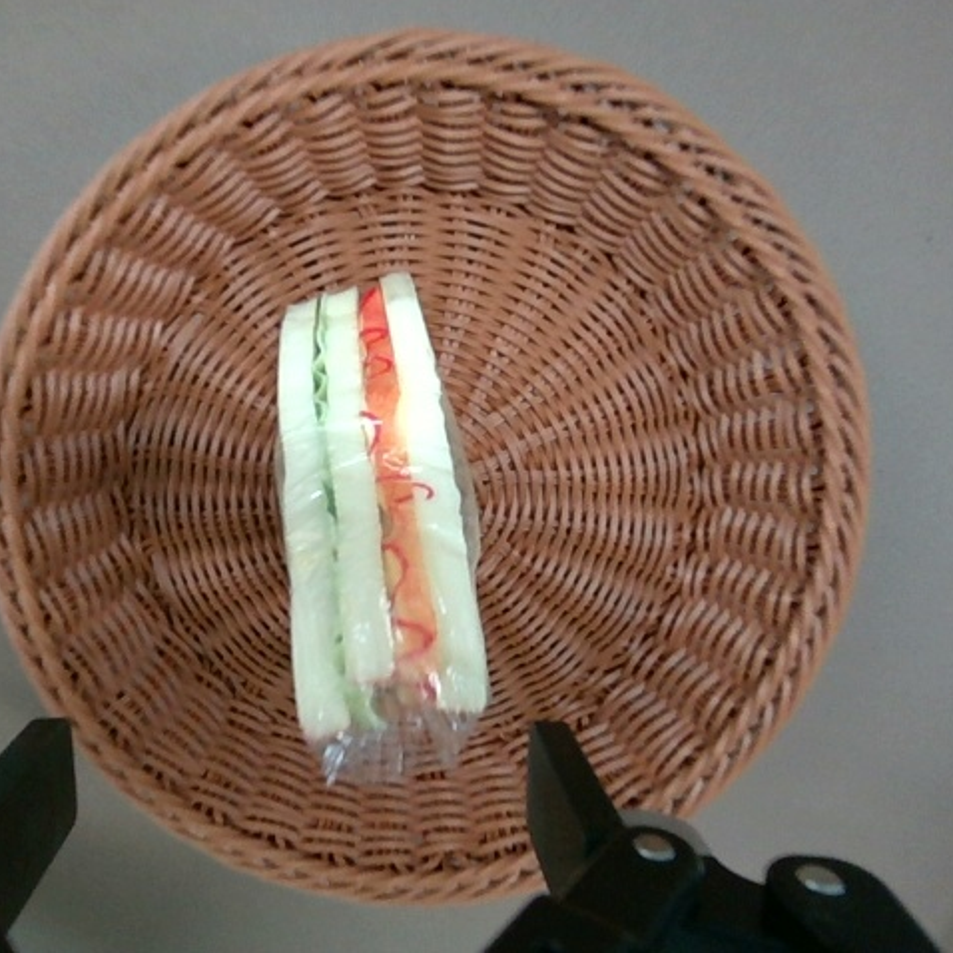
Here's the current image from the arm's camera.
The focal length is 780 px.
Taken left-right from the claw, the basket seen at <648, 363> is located 11.7 cm to the right.
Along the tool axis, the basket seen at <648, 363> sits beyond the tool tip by 13.3 cm.
